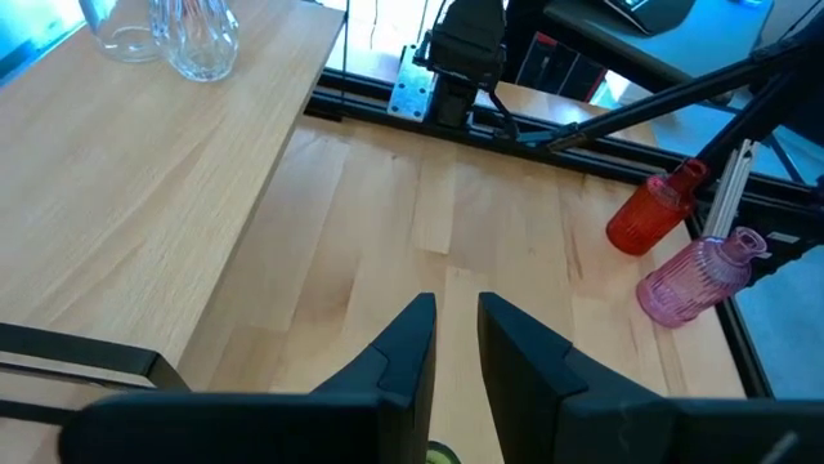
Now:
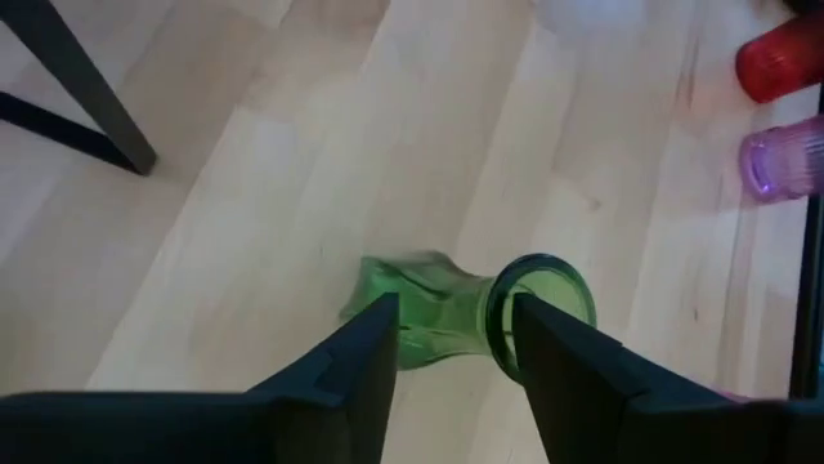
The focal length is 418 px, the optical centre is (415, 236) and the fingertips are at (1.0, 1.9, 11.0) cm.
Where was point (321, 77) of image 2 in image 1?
[318, 351]
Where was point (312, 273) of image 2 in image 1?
out of view
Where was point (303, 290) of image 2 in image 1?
out of view
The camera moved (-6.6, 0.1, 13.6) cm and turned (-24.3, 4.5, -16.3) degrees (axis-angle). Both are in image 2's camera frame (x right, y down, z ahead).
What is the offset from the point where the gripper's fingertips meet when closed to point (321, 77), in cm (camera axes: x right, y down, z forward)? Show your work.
In image 1: (318, 351)
Lens distortion: small
Corrected for the turn = (318, 351) rotated by (24.3, -4.5, 16.3) degrees = (280, 136)
Disparity in y = 136 - 77 = 59 px
Pixels from centre = 136 - 236 = -100 px
Depth = (focal length * move down - pixels from centre * move ahead) / disparity = (418 * 0.1 - (-100) * 13.6) / 59 = (41.8 - (-1360)) / 59 = 1401.8 / 59 = 23.8 cm
Right of the camera = (x - centre x) * depth / focal length = (321 - 415) * 23.8 / 418 = -5.4 cm
Down from the camera = (y - centre y) * depth / focal length = (77 - 236) * 23.8 / 418 = -9.1 cm
Offset = (right, down, depth) - fingertips = (-5.4, -9.1, 23.8) - (1.0, 1.9, 11.0) = (-6.4, -11.0, 12.8) cm
Would the fingertips close on that exact spot? no
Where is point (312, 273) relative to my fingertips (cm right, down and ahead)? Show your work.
In image 1: out of view, so can't triangulate
Depth by eye: about 21.4 cm
Right of the camera = (x - centre x) * depth / focal length = (312 - 415) * 21.4 / 418 = -5.3 cm
Down from the camera = (y - centre y) * depth / focal length = (273 - 236) * 21.4 / 418 = 1.9 cm
Offset = (right, down, depth) - fingertips = (-5.3, 1.9, 21.4) - (1.0, 1.9, 11.0) = (-6.3, 0.0, 10.4) cm
Would the fingertips close on that exact spot? no
